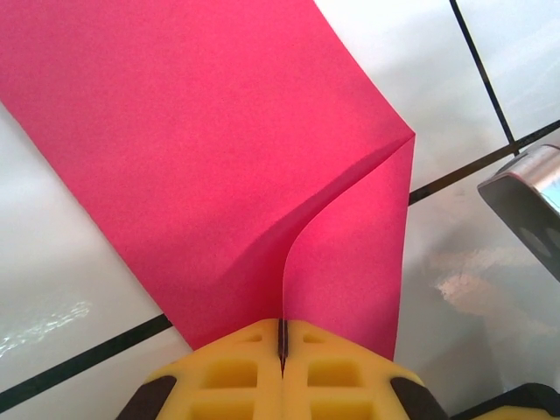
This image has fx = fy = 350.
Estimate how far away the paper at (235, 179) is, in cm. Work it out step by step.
True span ≈ 10.5 cm
Edges: (62, 179), (409, 179)
Span in the image = 409 - 62 = 347 px
Distance = focal length * true span / span in the image = 350 * 10.5 / 347 = 10.6 cm
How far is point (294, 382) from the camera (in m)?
0.061
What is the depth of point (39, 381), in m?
0.076
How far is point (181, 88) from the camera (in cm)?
9.7
